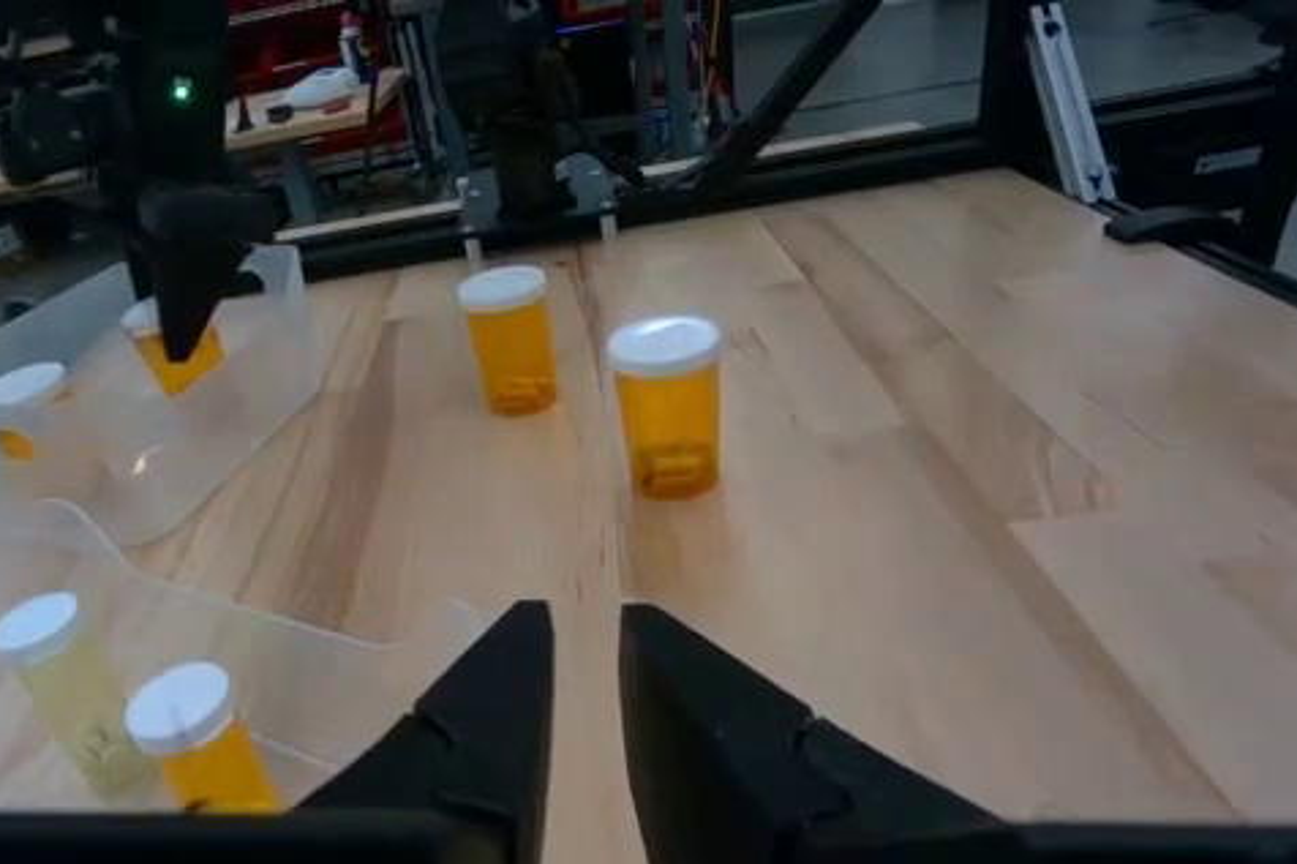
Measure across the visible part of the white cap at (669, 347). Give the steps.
Real span ~ 4.4 cm
Opposite edges: (608, 347), (720, 347)
Span in the image = 720 - 608 = 112 px
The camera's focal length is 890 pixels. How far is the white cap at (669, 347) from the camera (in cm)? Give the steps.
Depth = focal length * real span / span in the image = 890 * 4.4 / 112 = 35.0 cm
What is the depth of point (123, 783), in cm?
29.0
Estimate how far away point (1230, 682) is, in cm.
25.3
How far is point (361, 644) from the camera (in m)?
0.330
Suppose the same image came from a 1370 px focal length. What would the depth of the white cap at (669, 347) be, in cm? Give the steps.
Depth = focal length * real span / span in the image = 1370 * 4.4 / 112 = 53.8 cm
